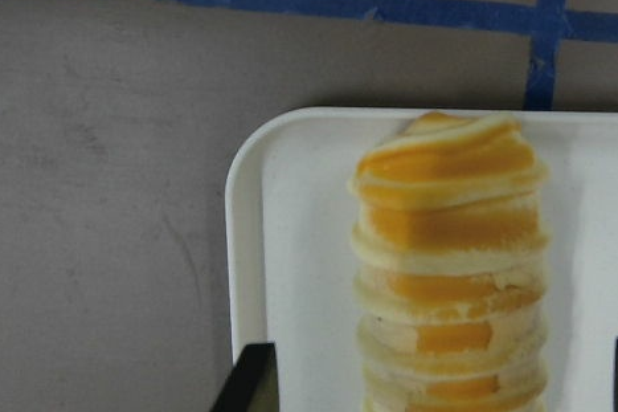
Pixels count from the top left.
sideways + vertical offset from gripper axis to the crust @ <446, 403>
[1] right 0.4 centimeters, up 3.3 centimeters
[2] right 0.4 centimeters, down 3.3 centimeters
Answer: [2]
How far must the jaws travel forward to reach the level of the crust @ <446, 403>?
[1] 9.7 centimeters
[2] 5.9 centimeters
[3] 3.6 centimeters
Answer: [3]
